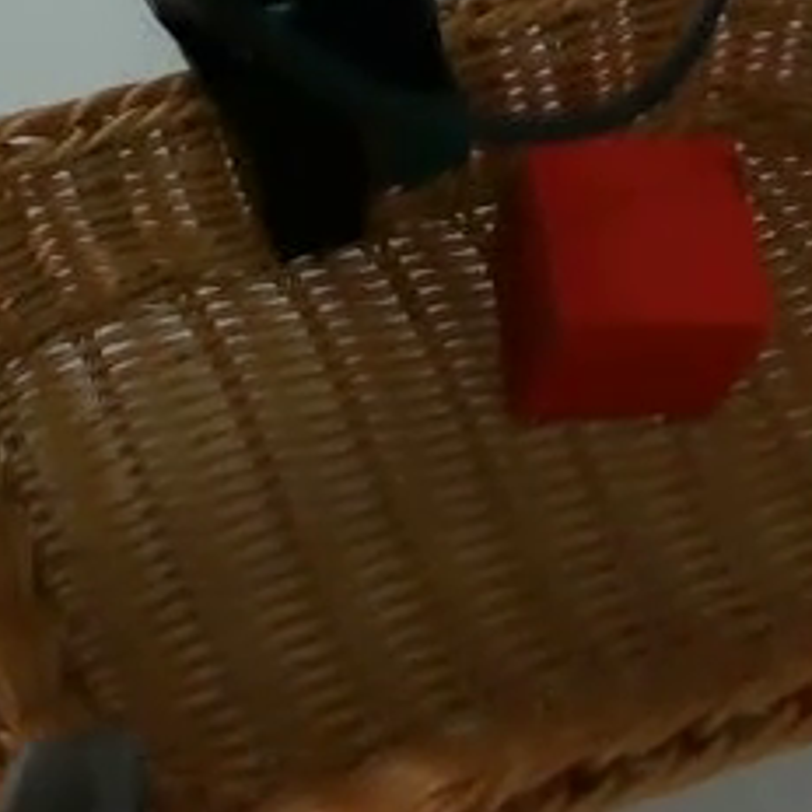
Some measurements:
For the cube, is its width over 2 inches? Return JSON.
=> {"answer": true}
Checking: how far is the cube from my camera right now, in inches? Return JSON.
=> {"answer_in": 18.6}
